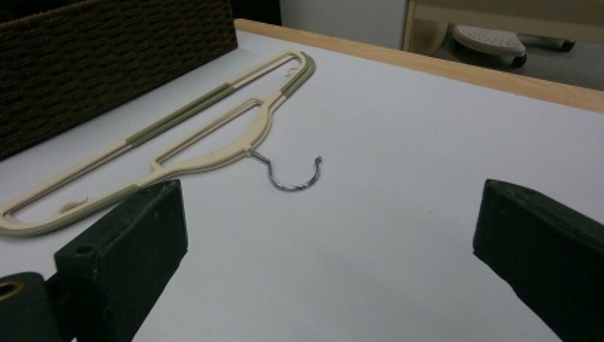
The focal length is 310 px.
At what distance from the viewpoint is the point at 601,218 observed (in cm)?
22.9

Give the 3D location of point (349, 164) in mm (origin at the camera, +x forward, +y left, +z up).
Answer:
(297, -47, 7)

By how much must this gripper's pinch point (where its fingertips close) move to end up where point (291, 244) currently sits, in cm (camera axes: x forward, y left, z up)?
(12.6, 1.6, -4.8)

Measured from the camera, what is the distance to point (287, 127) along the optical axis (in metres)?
0.349

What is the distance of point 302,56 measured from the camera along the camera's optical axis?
0.459 m

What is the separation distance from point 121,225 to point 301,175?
0.228m

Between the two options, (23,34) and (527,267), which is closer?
(527,267)

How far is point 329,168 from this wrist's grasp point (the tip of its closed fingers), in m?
0.184

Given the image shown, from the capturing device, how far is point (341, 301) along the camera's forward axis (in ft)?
0.667

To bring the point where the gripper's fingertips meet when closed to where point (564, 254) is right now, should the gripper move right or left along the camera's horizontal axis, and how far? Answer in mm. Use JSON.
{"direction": "right", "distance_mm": 49}

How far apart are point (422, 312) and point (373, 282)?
0.034 metres

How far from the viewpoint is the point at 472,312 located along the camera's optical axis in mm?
191

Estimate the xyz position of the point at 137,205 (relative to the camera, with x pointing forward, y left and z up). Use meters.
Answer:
(0.075, 0.040, -0.008)

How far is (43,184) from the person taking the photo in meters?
0.307

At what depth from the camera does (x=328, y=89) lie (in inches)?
15.86

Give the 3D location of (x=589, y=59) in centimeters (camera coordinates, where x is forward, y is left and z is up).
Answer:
(154.3, -144.5, 56.5)

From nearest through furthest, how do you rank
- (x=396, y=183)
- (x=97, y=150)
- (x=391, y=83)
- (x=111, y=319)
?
1. (x=111, y=319)
2. (x=396, y=183)
3. (x=97, y=150)
4. (x=391, y=83)

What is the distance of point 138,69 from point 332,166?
0.305 m

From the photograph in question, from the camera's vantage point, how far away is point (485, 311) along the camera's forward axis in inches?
7.51

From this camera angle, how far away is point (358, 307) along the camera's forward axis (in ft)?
0.655

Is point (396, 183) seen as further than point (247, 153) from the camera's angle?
No

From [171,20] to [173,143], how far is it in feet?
0.643

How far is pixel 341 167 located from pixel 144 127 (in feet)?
0.805

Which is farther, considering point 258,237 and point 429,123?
point 429,123

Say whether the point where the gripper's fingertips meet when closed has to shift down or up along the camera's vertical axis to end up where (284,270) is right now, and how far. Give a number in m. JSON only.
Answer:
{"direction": "down", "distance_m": 0.063}

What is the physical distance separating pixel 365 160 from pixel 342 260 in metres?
0.111

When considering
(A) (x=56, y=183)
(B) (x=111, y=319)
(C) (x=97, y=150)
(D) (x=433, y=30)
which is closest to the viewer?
(B) (x=111, y=319)
